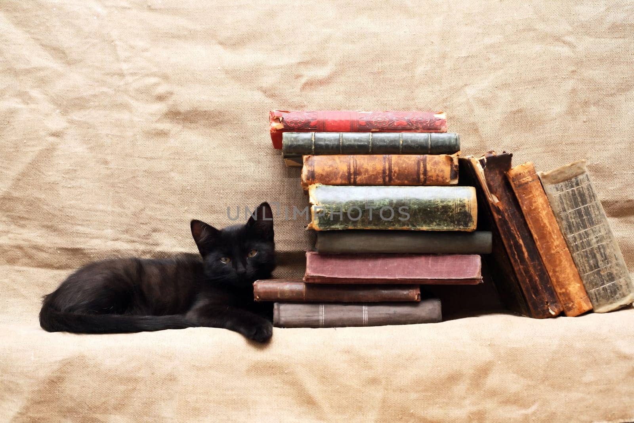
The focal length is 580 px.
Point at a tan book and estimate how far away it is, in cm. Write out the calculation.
Position in the image: (380, 169)
Opposite edges: (302, 171), (457, 169)
Span in the image = √((457 - 302)² + (171 - 169)²) = 155 px
Physical span ≈ 17.9 cm
Depth = focal length × physical span / span in the image = 580 × 17.9 / 155 = 67.0 cm
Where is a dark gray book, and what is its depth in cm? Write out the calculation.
Position in the image: (404, 242)
Opposite edges: (316, 242), (490, 242)
Span in the image = 490 - 316 = 174 px
Physical span ≈ 19.8 cm
Depth = focal length × physical span / span in the image = 580 × 19.8 / 174 = 66.0 cm
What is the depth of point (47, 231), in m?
0.805
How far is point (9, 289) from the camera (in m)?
0.793
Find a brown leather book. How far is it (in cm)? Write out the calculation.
Position in the image: (392, 269)
Opposite edges: (306, 267), (480, 270)
Span in the image = √((480 - 306)² + (270 - 267)²) = 174 px
Physical span ≈ 19.6 cm
Depth = focal length × physical span / span in the image = 580 × 19.6 / 174 = 65.3 cm
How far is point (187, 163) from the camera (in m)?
0.814
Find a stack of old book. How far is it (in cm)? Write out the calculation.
Position in the image: (375, 217)
Opposite edges: (369, 324), (383, 113)
Span in the image = √((383 - 369)² + (324 - 113)²) = 211 px
Physical span ≈ 24.2 cm
Depth = focal length × physical span / span in the image = 580 × 24.2 / 211 = 66.5 cm
